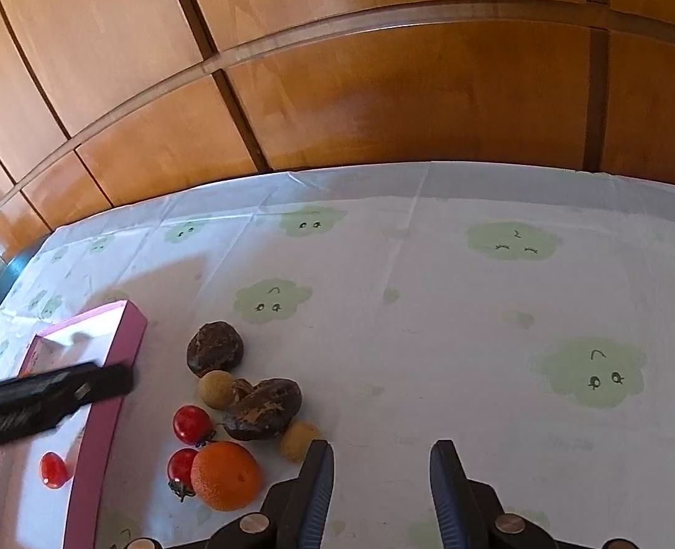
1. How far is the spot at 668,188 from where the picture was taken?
10.3 inches from the camera.
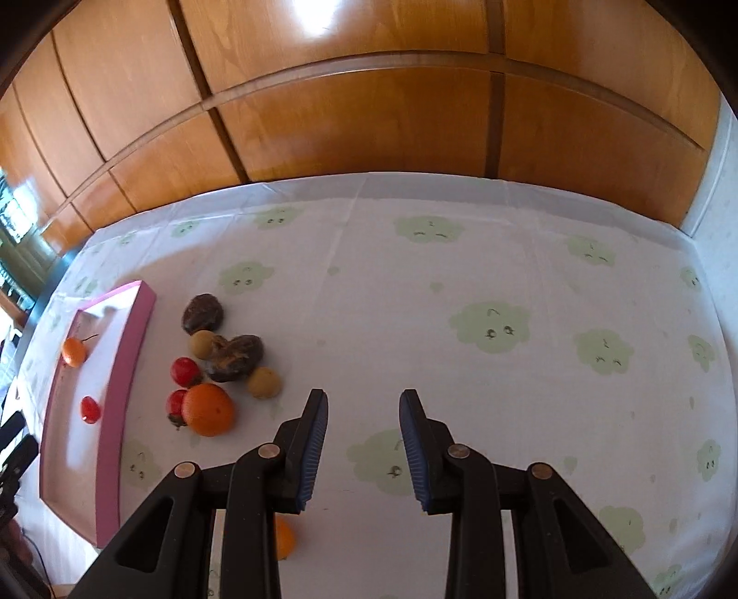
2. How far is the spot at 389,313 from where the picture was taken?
8.7 inches from the camera.
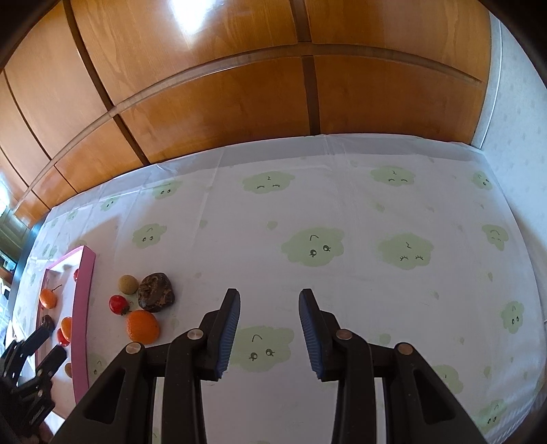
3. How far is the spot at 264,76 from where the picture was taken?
10.3 inches from the camera.
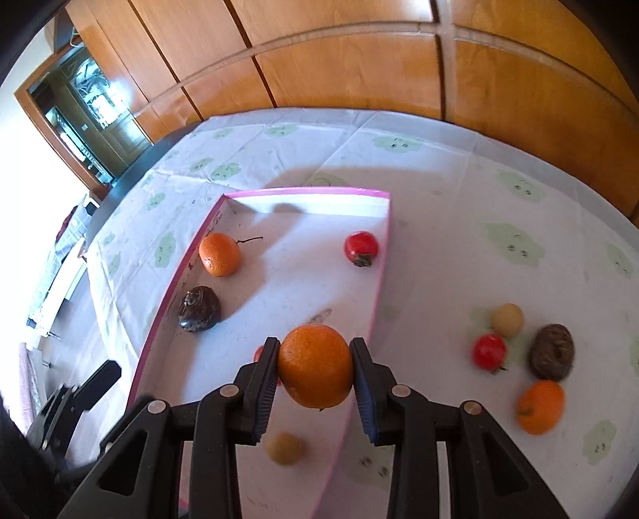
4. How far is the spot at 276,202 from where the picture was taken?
9.7 inches from the camera.
